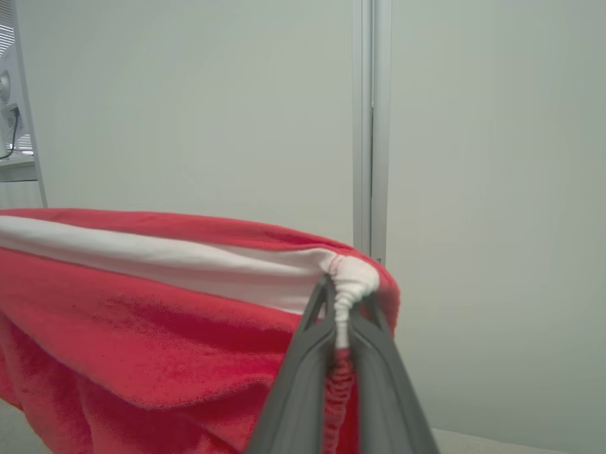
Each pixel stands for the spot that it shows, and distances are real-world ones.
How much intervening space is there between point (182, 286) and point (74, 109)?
1.060 meters

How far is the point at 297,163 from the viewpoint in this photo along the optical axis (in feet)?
2.255

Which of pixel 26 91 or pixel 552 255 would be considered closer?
pixel 552 255

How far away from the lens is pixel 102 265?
13.1cm

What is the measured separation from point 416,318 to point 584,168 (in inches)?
15.72

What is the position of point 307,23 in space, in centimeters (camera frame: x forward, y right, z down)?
(64.1, 1.1, -40.2)

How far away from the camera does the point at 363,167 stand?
0.631m

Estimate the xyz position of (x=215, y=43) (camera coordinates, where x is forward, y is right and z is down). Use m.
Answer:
(0.732, -0.189, -0.402)

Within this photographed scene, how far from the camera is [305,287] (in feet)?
0.331

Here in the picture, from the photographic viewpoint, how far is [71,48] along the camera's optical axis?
0.913m

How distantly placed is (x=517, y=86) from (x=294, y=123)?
0.418m

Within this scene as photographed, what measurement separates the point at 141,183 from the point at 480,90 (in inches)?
32.14

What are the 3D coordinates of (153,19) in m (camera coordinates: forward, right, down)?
(0.790, -0.346, -0.484)

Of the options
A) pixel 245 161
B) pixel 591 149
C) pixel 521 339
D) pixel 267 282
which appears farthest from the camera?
pixel 245 161

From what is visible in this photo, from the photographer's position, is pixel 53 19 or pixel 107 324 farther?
pixel 53 19

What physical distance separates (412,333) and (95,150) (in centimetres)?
95.7

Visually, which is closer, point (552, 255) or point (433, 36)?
point (552, 255)

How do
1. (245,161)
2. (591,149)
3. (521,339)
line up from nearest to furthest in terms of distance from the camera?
1. (591,149)
2. (521,339)
3. (245,161)

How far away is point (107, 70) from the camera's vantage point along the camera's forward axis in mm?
868

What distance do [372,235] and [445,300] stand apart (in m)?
0.199

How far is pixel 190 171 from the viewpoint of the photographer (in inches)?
31.70

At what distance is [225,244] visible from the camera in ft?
0.366

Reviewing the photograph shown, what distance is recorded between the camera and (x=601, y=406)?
48.3 centimetres
